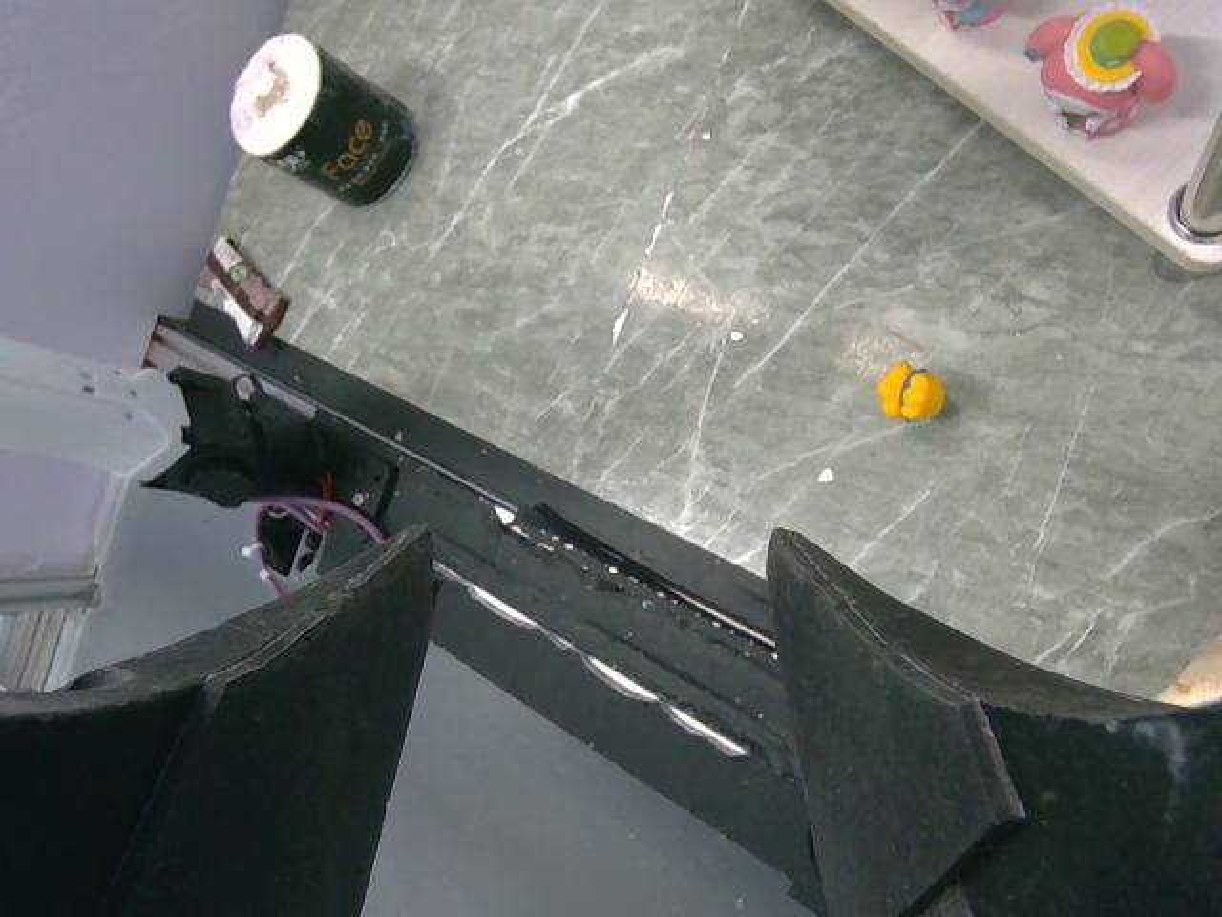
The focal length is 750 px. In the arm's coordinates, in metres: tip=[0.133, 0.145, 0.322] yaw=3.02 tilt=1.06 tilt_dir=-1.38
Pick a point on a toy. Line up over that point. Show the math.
Toy: at (1104, 65)
Where the gripper would land: (893, 540)
Gap right in the picture ≈ 0.107 m
Gap up in the picture ≈ 0.187 m
Picture right, in the arm's axes = (cos(yaw), sin(yaw)) = (cos(3.02), sin(3.02)) = (-0.993, 0.121)
Picture up, in the arm's axes = (-sin(yaw), cos(yaw)) = (-0.121, -0.993)
Move = gap right × picture right + gap up × picture up = 0.107 × (-0.993, 0.121) + 0.187 × (-0.121, -0.993) = (-0.129, -0.173) m
Goal = tip + move = (0.133, 0.145) + (-0.129, -0.173) = (0.004, -0.028) m
Distance to move = √((-0.129)² + (-0.173)²) = 0.216 m
Lined up before moving (within 0.02 m)? 0.216 ≥ 0.02, so no
